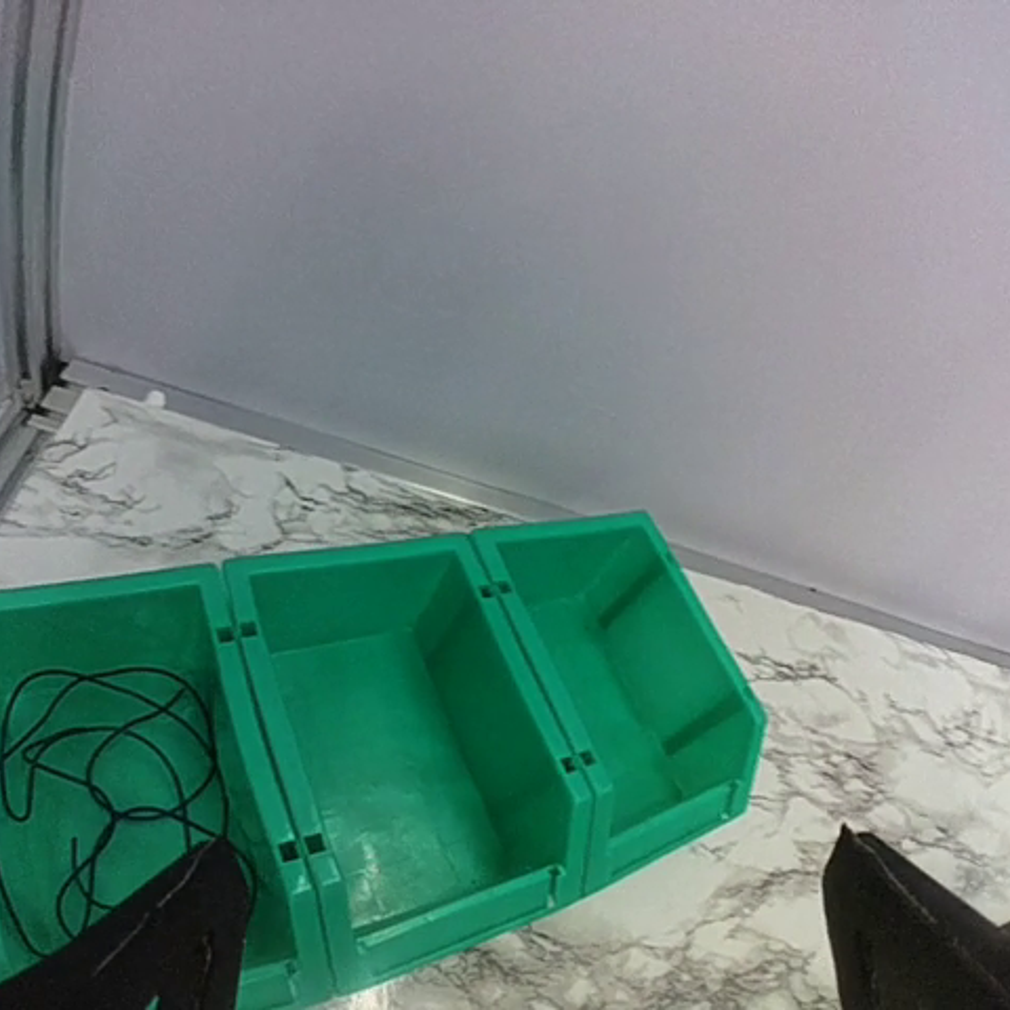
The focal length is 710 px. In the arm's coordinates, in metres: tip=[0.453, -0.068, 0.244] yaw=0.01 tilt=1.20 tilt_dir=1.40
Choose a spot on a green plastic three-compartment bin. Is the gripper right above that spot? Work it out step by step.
Green plastic three-compartment bin: pixel (470, 726)
Where the gripper would land: (332, 971)
Offset right in the picture ≈ 0.060 m
Offset up in the picture ≈ 0.127 m
Picture right, in the arm's axes = (cos(yaw), sin(yaw)) = (cos(0.01), sin(0.01)) = (1.000, 0.010)
Picture up, in the arm's axes = (-sin(yaw), cos(yaw)) = (-0.010, 1.000)
Move = offset right * picture right + offset up * picture up = 0.060 * (1.000, 0.010) + 0.127 * (-0.010, 1.000) = (0.059, 0.128) m
Target = tip + move = (0.453, -0.068) + (0.059, 0.128) = (0.512, 0.060) m
Length of the move = sqrt(0.059^2 + 0.128^2) = 0.141 m
Lined up (within 0.02 m)? 0.141 >= 0.02, so no
